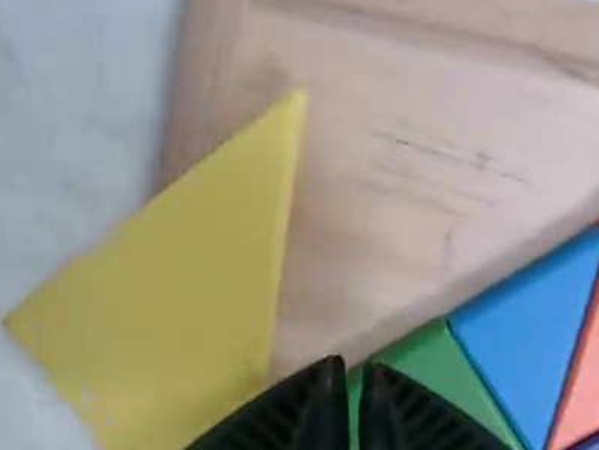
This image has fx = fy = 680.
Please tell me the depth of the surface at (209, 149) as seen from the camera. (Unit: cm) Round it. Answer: 13
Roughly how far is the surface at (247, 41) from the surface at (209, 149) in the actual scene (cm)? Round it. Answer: 2
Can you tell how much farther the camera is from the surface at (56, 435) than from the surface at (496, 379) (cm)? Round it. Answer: 2
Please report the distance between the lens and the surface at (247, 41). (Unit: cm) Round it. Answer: 13
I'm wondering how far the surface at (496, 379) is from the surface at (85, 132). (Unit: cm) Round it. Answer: 9
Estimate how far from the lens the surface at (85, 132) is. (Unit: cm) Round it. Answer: 14
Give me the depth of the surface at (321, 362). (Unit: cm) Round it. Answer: 12
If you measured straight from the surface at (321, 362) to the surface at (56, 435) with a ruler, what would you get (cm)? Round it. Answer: 7
